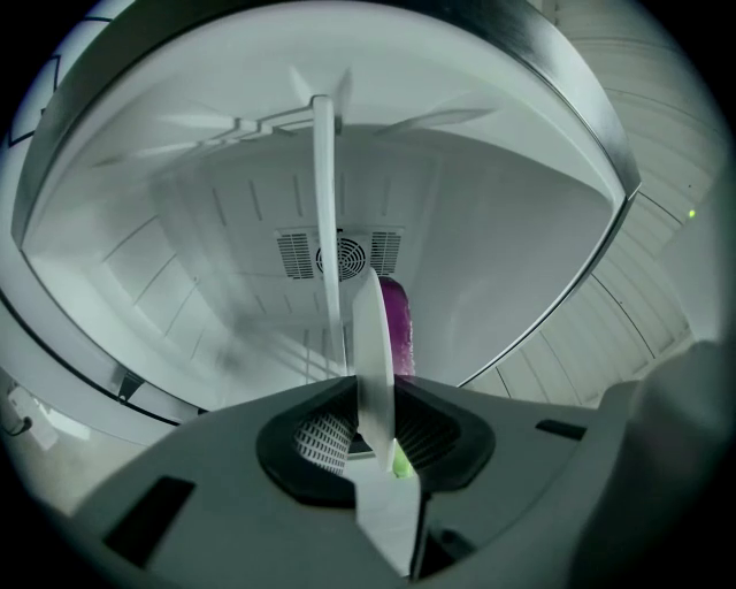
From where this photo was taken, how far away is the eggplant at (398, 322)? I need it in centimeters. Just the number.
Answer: 13.7
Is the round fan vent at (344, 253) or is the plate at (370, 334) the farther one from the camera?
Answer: round fan vent
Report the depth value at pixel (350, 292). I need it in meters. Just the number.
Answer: 0.344
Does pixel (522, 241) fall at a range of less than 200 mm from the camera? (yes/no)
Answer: Yes
